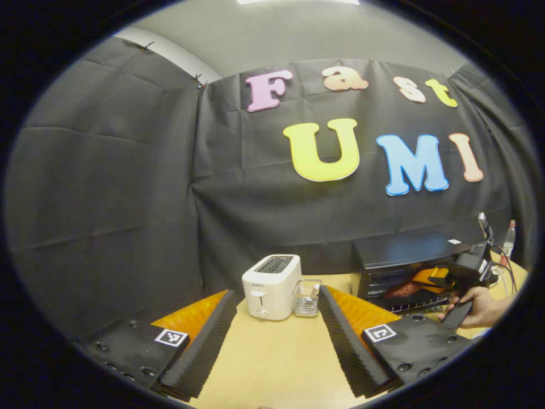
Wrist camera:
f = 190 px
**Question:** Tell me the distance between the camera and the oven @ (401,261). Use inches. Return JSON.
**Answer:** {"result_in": 13.1}

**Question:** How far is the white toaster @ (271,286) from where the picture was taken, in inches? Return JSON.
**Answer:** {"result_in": 16.9}

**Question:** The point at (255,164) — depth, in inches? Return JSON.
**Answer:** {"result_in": 33.6}

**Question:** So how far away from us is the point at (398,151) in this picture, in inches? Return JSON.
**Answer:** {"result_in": 26.1}

